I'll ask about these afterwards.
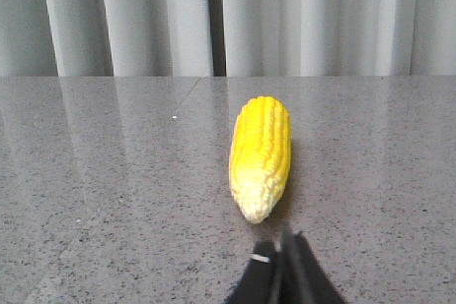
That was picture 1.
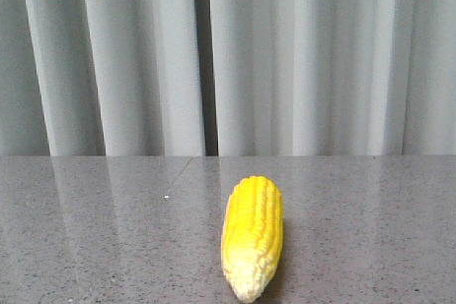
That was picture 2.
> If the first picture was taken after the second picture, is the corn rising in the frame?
yes
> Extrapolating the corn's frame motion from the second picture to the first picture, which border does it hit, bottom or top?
top
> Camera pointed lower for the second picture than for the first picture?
no
